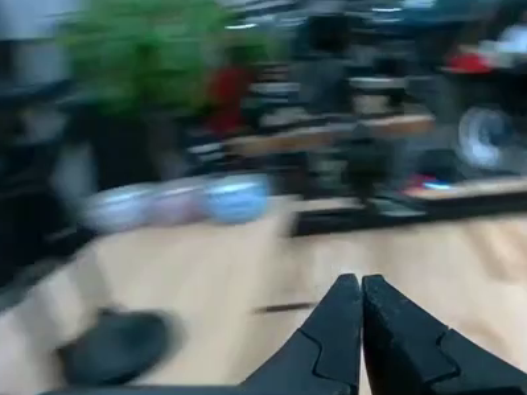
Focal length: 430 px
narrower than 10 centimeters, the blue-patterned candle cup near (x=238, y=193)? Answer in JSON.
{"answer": true}

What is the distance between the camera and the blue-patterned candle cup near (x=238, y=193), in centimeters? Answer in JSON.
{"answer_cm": 43.0}

